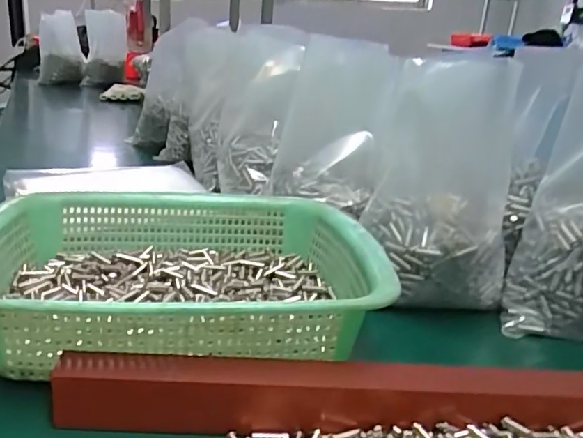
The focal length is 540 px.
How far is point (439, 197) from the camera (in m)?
0.422
